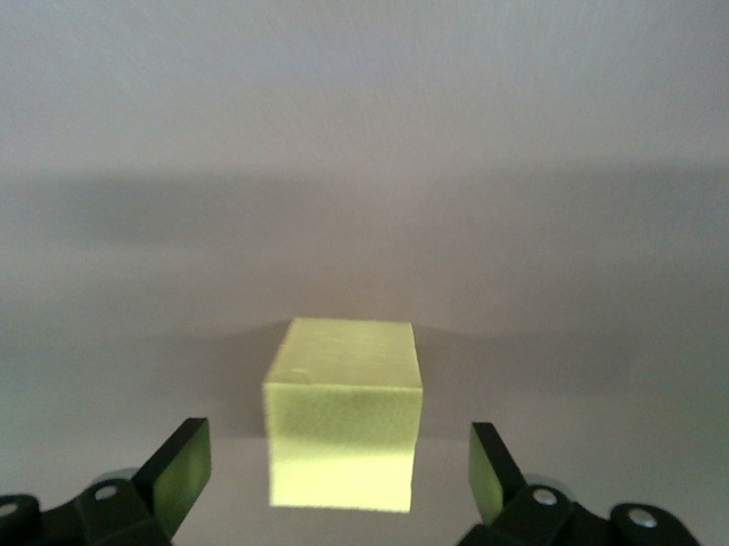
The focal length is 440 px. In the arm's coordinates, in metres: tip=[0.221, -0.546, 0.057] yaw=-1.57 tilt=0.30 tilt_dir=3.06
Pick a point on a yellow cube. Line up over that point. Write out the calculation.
Yellow cube: at (341, 425)
Going straight down, the gripper lands at: (341, 433)
Gap right in the image ≈ 0.000 m
Gap up in the image ≈ 0.003 m
Image right, in the arm's axes = (cos(yaw), sin(yaw)) = (cos(-1.57), sin(-1.57)) = (0.001, -1.000)
Image up, in the arm's axes = (-sin(yaw), cos(yaw)) = (1.000, 0.001)
Move = gap right * image right + gap up * image up = 0.000 * (0.001, -1.000) + 0.003 * (1.000, 0.001) = (0.003, 0.000) m
New position = tip + move = (0.221, -0.546) + (0.003, 0.000) = (0.224, -0.546) m
Length of the move = sqrt(0.003^2 + 0.000^2) = 0.003 m
Already lined up (within 0.02 m)? 0.003 < 0.02, so yes
